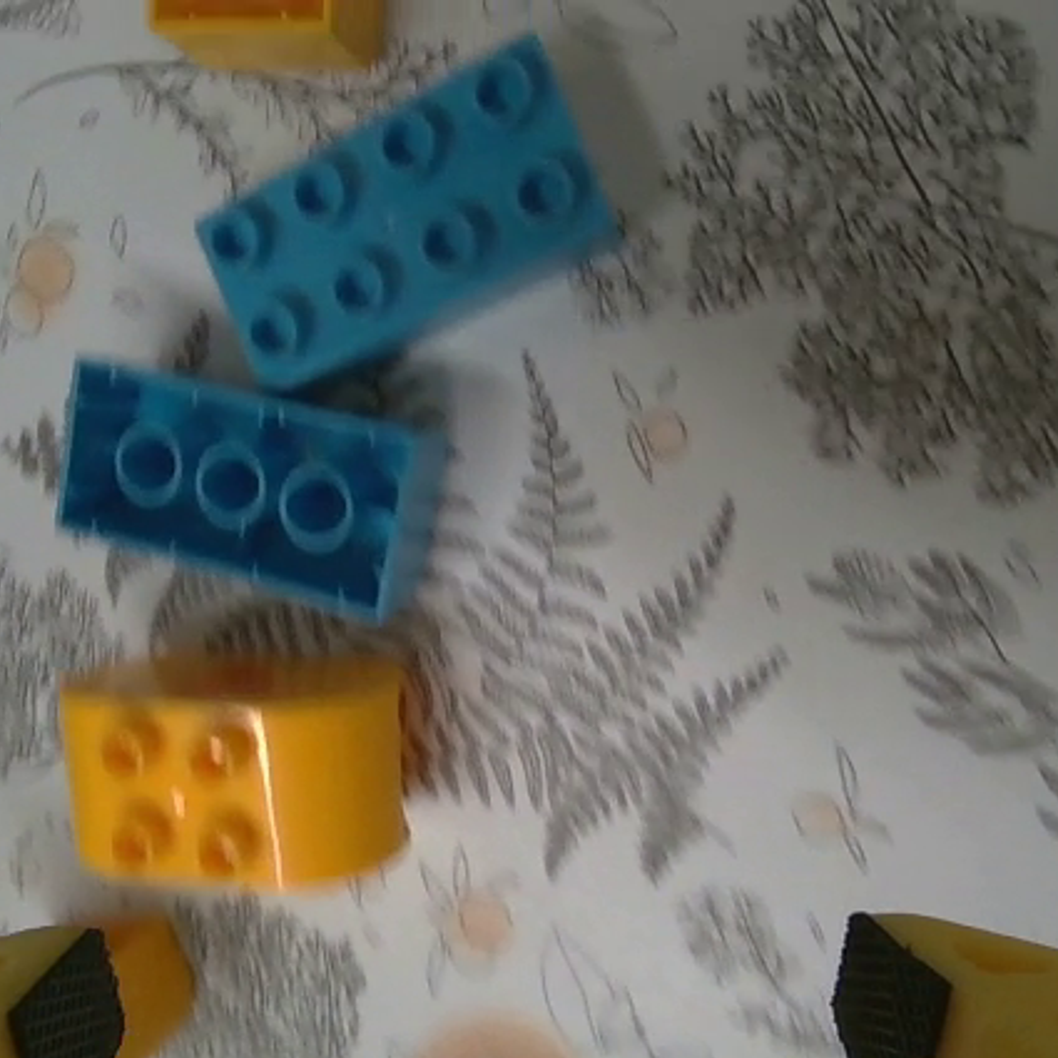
1. Would a 8 cm slot accommodate the blue brick at (461, 197) widthwise? Reply YES or NO.
YES.
2. Guess the length of the blue brick at (461, 197). Measure in centimeters. Tell me briefly.
Estimated 6.3 cm.
3. What is the distance between the camera and the blue brick at (461, 197)? Measure in centimeters. Tell me briefly.
Close to 14.9 cm.
